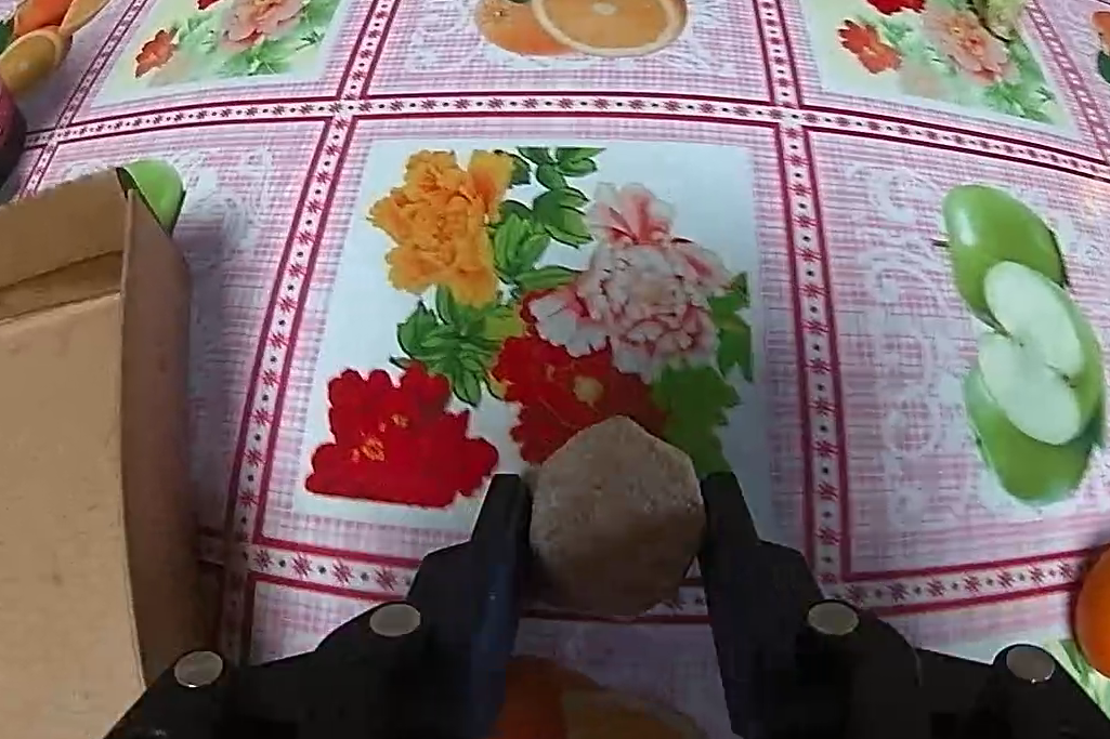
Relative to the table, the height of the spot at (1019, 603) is 0 millimeters.
